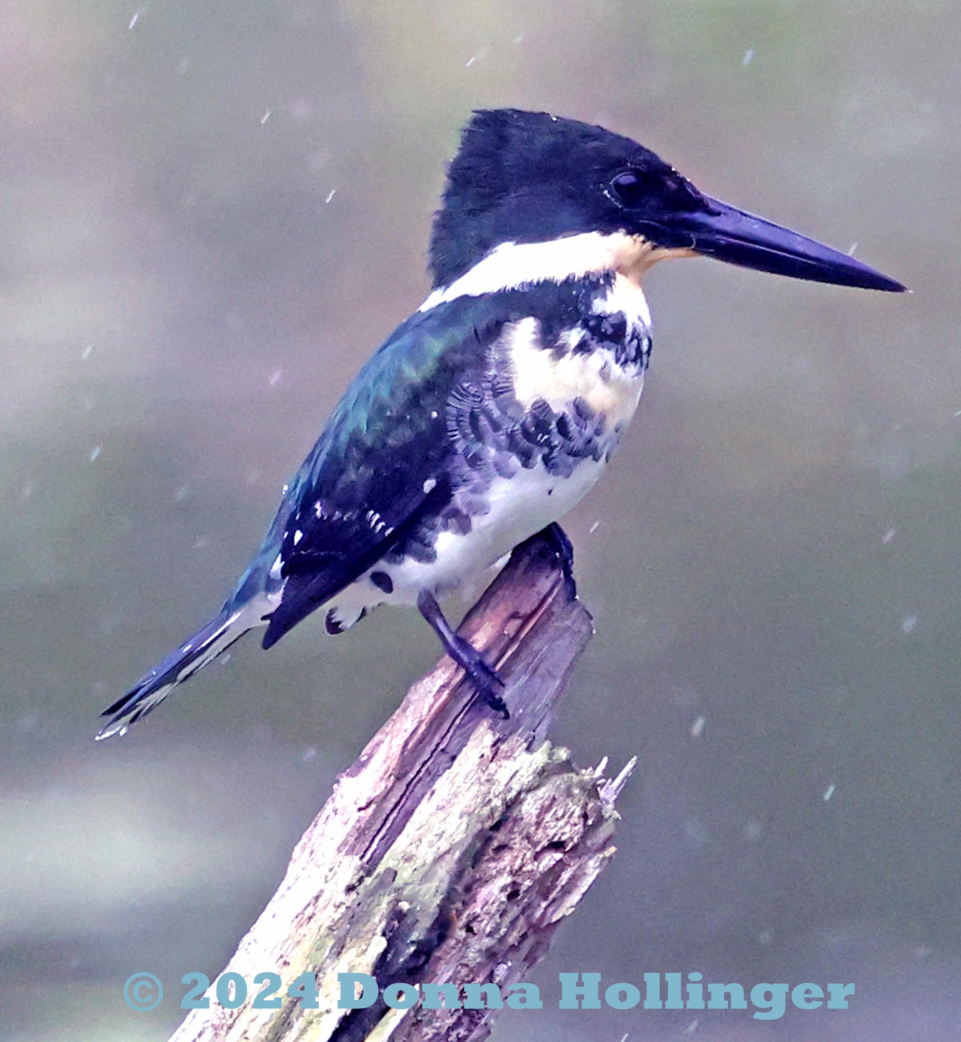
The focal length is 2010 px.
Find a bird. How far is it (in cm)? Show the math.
Pixel: (491, 390)
Endpoints: (122, 733), (672, 171)
Apparent size = sqrt((672 - 122)^2 + (733 - 171)^2) = 786 px
Actual size: about 14.2 cm
Distance = focal length * actual size / apparent size = 2010 * 14.2 / 786 = 36.3 cm
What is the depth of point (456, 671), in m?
0.351
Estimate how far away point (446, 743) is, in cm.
34.4
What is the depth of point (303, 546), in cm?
37.2
